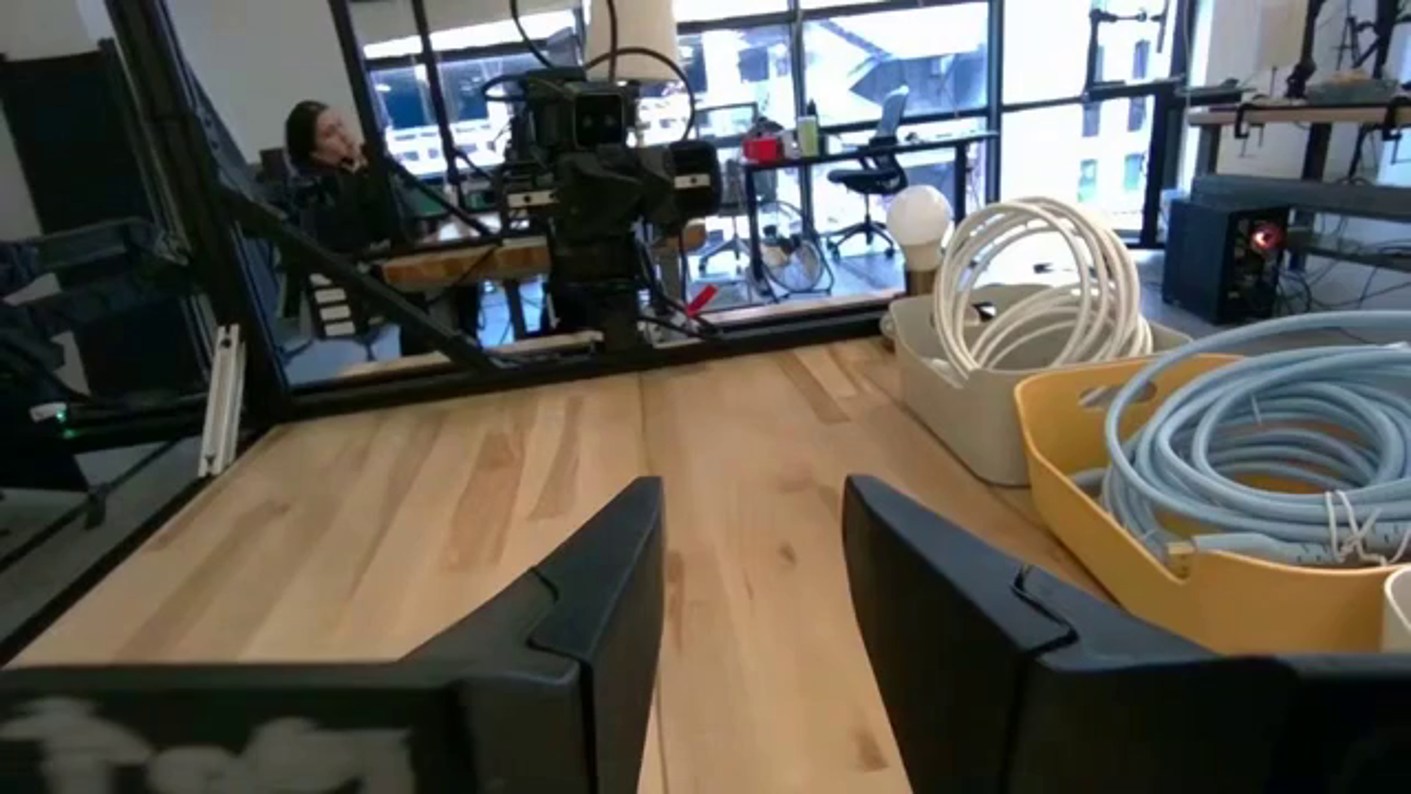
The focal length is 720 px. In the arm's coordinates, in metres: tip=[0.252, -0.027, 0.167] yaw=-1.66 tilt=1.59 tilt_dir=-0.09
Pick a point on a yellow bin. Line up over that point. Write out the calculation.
Yellow bin: pixel (1246, 605)
Spot straight below the gripper: below the picture
Error right in the picture: about 0.167 m
Error up in the picture: about 0.118 m
Picture right, in the arm's axes = (cos(yaw), sin(yaw)) = (cos(-1.66), sin(-1.66)) = (-0.089, -0.996)
Picture up, in the arm's axes = (-sin(yaw), cos(yaw)) = (0.996, -0.089)
Move = error right * picture right + error up * picture up = 0.167 * (-0.089, -0.996) + 0.118 * (0.996, -0.089) = (0.103, -0.177) m
Goal = tip + move = (0.252, -0.027) + (0.103, -0.177) = (0.355, -0.204) m
Distance to move = sqrt(0.103^2 + (-0.177)^2) = 0.205 m
Already lined up (within 0.02 m)? 0.205 >= 0.02, so no
